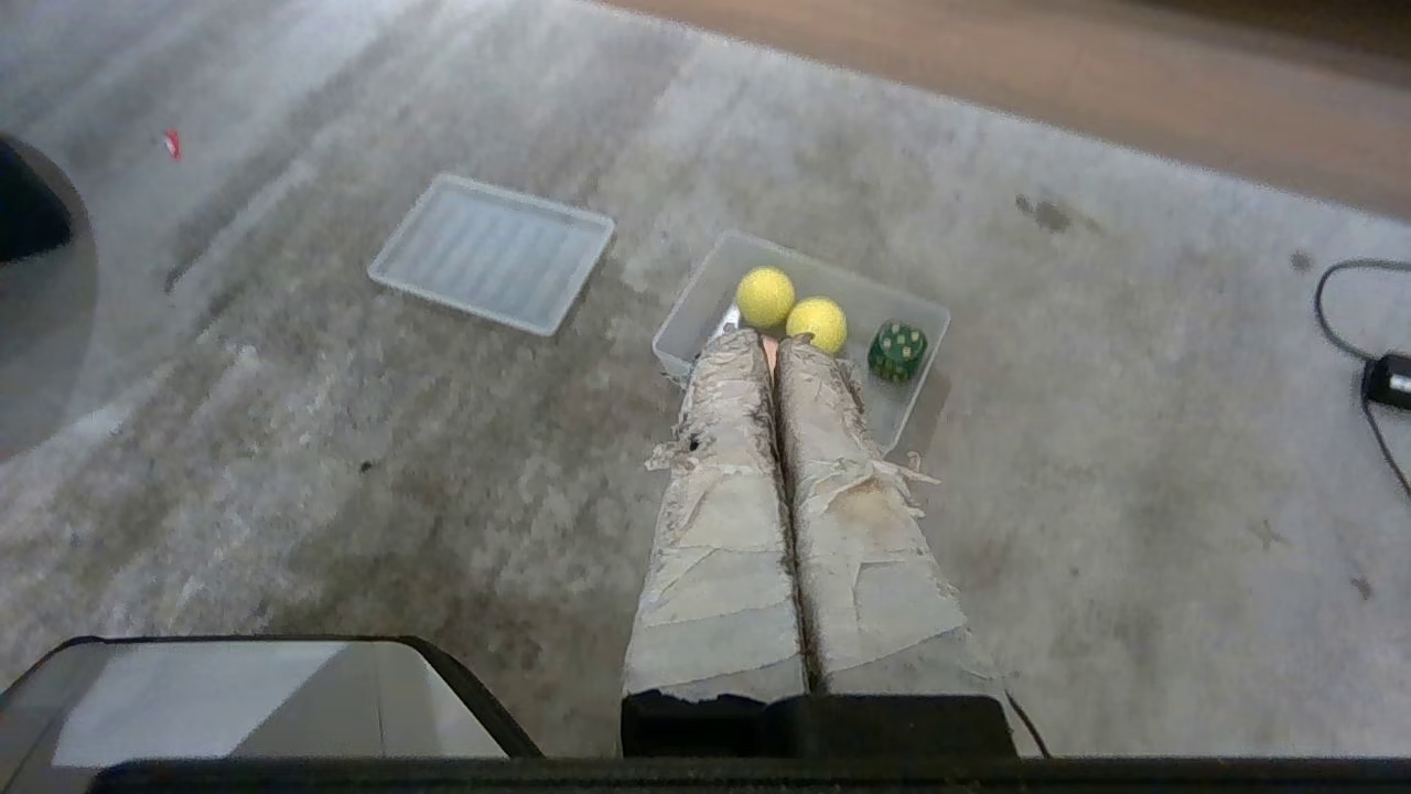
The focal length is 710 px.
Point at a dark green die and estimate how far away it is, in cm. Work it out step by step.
Location: (896, 349)
Edge pixels: (888, 381), (906, 324)
Size in pixels = √((906 - 888)² + (381 - 324)²) = 60 px
Real size ≈ 6.2 cm
Distance = focal length · real size / size in pixels = 710 · 6.2 / 60 = 73.4 cm
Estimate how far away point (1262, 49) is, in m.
0.992
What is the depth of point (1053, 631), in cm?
65.4
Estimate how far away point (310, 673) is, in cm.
43.6
